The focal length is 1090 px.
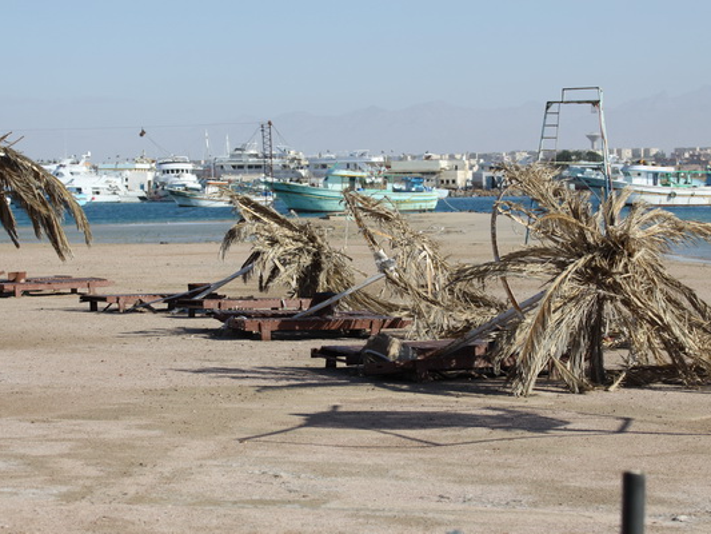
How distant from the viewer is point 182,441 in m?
7.60

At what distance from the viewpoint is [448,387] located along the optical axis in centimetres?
1009

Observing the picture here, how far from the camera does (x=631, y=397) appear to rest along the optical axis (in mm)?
9497

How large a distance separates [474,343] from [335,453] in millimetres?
3556

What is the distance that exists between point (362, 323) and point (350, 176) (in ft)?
204

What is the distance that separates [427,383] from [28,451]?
419 cm

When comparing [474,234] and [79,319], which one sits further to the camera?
[474,234]

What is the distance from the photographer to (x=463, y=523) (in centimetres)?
556

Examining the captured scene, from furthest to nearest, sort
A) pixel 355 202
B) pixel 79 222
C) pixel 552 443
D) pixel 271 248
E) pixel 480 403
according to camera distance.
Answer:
pixel 79 222, pixel 271 248, pixel 355 202, pixel 480 403, pixel 552 443

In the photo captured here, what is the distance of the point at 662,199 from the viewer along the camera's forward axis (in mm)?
75539

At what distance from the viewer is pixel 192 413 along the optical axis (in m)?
8.68

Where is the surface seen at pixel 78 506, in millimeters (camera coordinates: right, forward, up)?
(-1489, 5868, -1285)

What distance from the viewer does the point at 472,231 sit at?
45603mm

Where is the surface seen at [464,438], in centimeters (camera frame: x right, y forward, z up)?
(77, 773, -121)

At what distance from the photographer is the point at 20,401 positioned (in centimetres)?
919

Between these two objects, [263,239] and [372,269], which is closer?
[263,239]

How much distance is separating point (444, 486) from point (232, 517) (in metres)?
1.35

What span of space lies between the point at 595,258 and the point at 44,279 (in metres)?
13.5

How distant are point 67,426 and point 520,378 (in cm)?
386

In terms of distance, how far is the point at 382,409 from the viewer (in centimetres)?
885

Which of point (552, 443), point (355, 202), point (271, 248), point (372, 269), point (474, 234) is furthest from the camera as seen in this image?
point (474, 234)

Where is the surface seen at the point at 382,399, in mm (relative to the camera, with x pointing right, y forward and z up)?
(227, 9305, -1129)

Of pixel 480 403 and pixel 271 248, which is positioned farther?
pixel 271 248
